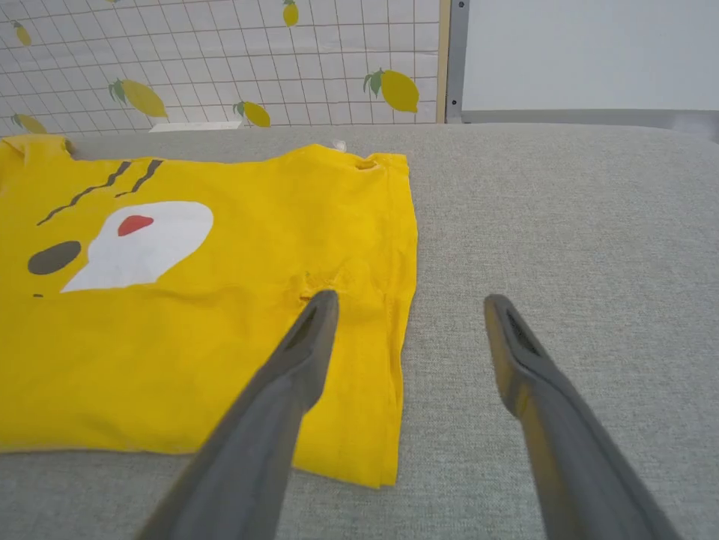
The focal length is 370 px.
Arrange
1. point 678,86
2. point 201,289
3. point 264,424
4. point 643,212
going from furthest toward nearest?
point 678,86 → point 643,212 → point 201,289 → point 264,424

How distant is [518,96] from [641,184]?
2.627 feet

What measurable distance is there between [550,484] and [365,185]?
0.743ft

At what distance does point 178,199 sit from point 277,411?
0.837 feet

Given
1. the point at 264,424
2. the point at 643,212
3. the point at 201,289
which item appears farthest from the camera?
the point at 643,212

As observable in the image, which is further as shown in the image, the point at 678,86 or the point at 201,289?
the point at 678,86

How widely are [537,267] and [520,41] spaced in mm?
876

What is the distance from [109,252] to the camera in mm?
251

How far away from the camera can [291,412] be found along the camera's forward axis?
0.073 meters

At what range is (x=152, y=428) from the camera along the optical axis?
16.0 centimetres

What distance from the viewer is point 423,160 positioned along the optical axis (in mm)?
308

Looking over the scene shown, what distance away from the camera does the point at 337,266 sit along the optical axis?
0.215m

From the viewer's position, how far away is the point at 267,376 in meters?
0.077

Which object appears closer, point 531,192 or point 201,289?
point 201,289

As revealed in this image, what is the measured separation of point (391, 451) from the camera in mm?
147

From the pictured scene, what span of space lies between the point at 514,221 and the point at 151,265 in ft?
0.760

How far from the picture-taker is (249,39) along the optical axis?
76.1 cm

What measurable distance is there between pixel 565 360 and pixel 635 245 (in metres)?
0.108

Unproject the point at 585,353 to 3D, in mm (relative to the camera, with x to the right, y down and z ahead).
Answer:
(113, 42, 174)

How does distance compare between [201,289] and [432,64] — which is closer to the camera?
[201,289]

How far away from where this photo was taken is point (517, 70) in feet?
2.915

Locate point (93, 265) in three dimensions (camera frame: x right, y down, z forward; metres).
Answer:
(-0.164, -0.003, 0.244)

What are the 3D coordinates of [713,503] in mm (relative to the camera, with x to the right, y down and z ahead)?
(141, 94, 129)
